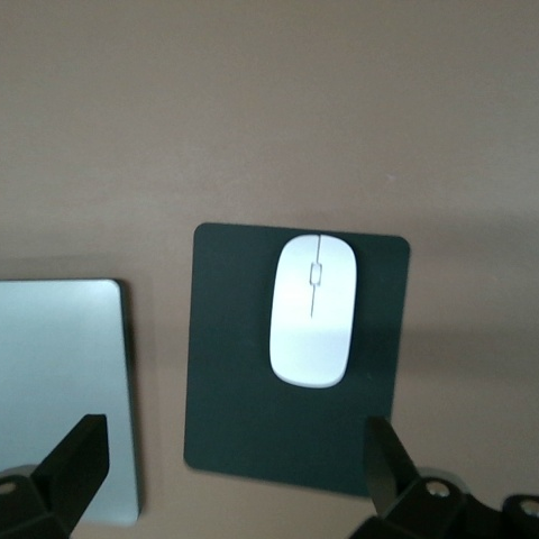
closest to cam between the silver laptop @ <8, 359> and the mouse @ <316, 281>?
mouse
